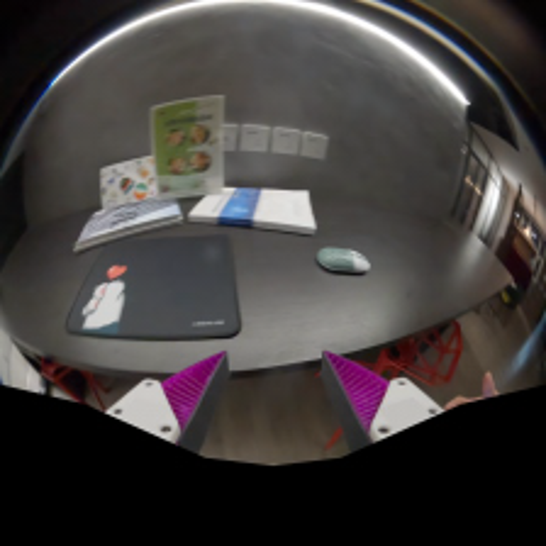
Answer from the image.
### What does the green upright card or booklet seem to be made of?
Paper or card

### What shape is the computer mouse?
A rounded oval

### Which lies at the greater depth: the upright printed card located at [186, 142] or the flat book located at [127, 225]?
upright printed card

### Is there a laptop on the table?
No

### depth of the dark table located at [293, 305]
Give it in inches. Roughly is fine. Number only.
12

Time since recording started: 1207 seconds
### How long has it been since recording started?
1207 seconds

